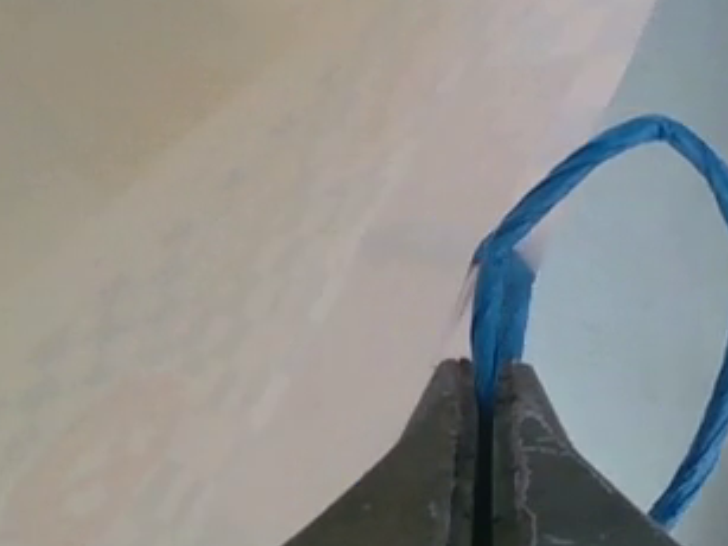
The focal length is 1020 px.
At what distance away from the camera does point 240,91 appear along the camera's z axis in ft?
1.432

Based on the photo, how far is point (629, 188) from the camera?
1.781ft

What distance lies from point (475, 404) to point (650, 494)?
46.3 centimetres

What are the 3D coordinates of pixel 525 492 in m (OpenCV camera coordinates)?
(0.015, 0.020, 0.093)

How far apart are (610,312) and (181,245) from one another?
0.775 feet

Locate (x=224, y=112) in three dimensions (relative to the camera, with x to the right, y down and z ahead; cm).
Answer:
(-5.6, -6.7, 43.4)

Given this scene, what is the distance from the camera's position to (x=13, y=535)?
1.284ft

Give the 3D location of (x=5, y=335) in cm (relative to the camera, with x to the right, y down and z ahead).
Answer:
(-13.0, 2.3, 39.7)

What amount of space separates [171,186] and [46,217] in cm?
4.9

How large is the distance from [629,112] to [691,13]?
0.255 feet

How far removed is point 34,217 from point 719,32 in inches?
15.44

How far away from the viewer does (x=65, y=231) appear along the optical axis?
0.406 meters

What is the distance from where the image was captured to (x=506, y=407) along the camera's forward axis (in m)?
0.121

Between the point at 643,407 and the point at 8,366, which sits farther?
the point at 643,407

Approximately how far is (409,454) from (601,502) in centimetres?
2.3

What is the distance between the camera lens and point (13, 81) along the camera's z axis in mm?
399

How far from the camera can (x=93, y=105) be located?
1.351ft

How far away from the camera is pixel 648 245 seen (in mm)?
550

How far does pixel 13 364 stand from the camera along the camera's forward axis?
0.397m
